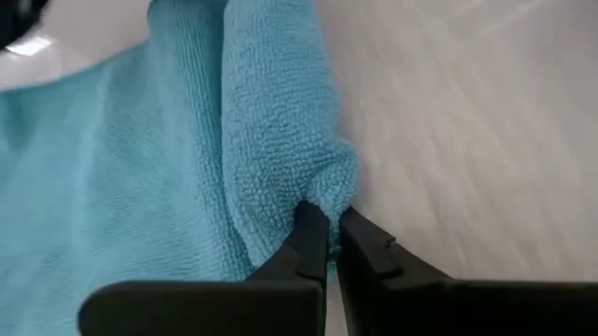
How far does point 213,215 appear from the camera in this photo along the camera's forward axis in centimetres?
11.1

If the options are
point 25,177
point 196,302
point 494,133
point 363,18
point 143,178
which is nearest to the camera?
point 196,302

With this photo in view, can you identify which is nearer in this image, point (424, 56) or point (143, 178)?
point (424, 56)

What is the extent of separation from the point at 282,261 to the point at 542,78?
9.3cm

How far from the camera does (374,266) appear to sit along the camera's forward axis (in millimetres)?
64

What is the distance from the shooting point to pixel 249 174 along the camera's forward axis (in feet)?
0.326

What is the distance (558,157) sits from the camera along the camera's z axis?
0.085 m

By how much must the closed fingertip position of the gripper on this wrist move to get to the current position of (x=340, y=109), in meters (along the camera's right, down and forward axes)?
(0.004, -0.041, 0.001)

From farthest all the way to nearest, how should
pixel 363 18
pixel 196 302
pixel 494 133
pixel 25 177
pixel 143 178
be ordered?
pixel 25 177 > pixel 143 178 > pixel 363 18 > pixel 494 133 > pixel 196 302

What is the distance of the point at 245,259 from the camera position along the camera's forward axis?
105mm

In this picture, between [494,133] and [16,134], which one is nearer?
[494,133]

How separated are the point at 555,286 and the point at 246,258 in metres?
0.087

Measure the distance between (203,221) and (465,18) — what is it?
11.7 cm

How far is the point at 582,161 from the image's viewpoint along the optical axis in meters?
0.083

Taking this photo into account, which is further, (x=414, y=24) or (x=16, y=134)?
(x=16, y=134)

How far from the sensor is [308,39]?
4.38 inches

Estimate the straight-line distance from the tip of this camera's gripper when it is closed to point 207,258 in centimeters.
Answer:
4.6

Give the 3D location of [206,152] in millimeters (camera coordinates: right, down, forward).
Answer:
(-36, -7, 115)

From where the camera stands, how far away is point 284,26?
10.9 cm

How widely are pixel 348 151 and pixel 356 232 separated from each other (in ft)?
0.105

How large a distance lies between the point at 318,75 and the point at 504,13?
0.209 ft

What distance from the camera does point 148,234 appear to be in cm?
12.8

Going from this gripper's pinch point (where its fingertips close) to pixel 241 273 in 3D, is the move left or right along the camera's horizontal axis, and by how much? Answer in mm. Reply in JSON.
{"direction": "left", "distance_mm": 31}

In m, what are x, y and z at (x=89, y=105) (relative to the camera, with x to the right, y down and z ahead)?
(-0.114, -0.035, 0.161)

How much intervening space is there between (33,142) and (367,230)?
194mm

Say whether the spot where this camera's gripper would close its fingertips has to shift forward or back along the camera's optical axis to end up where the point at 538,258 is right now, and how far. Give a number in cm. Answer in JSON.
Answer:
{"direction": "back", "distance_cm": 2.8}

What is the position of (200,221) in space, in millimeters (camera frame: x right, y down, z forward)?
(-38, 19, 114)
